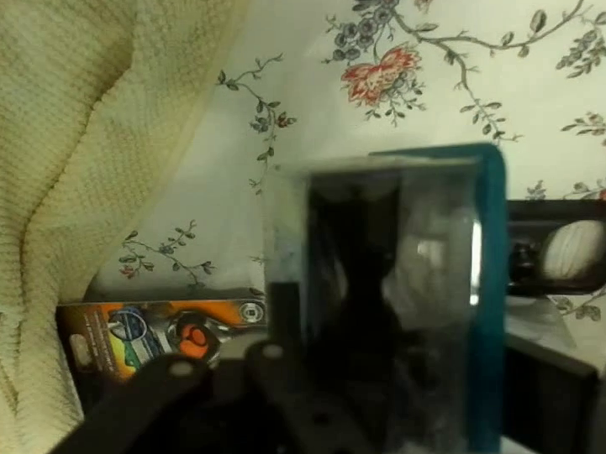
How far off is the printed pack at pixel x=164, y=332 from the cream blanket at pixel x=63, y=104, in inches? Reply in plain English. approx 6.3 in
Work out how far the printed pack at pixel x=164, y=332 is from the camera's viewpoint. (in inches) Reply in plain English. Its depth is about 14.8 in.
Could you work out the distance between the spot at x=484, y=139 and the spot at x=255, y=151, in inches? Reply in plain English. ~4.6 in
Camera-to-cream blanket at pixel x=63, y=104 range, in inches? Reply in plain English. Its depth is about 10.8 in.
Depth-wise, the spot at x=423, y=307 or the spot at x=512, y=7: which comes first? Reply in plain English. It looks like the spot at x=423, y=307 is nearer.
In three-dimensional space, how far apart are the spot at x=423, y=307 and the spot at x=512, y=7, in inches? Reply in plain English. About 8.2 in.
